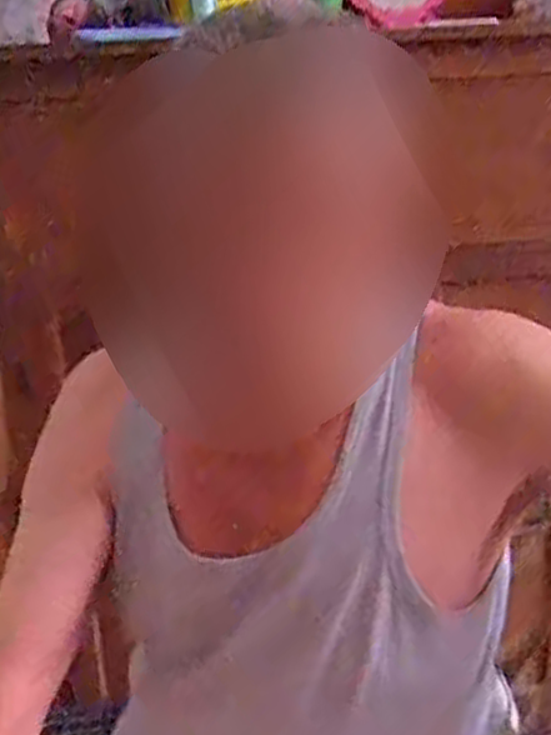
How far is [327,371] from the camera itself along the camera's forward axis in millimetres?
628

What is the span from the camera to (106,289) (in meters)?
0.78

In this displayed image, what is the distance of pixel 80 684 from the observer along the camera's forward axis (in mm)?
780

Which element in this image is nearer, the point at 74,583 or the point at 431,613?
the point at 431,613

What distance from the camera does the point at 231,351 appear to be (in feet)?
2.13

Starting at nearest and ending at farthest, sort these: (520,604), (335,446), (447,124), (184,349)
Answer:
(335,446) < (184,349) < (520,604) < (447,124)

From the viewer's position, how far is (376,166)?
1.750 ft

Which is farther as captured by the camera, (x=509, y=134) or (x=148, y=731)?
(x=509, y=134)

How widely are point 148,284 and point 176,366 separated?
71mm

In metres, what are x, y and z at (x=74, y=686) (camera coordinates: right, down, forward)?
(-0.178, 0.283, 0.781)

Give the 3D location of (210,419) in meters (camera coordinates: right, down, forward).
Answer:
(-0.051, 0.041, 0.704)

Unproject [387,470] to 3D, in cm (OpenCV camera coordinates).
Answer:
(8.1, 7.5, 64.8)

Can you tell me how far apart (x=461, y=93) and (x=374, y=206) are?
0.78 metres

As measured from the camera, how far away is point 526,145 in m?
1.20

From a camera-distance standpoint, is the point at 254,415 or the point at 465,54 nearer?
the point at 254,415

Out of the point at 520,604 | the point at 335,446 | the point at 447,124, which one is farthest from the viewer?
the point at 447,124

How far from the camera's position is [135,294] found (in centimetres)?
75.1

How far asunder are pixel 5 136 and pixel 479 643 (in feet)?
2.30

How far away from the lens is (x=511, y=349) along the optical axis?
2.313 ft

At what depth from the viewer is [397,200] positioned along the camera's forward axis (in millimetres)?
536

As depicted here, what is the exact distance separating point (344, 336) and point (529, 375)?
7.18 inches

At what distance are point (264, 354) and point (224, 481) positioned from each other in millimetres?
104

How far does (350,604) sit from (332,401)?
0.16m
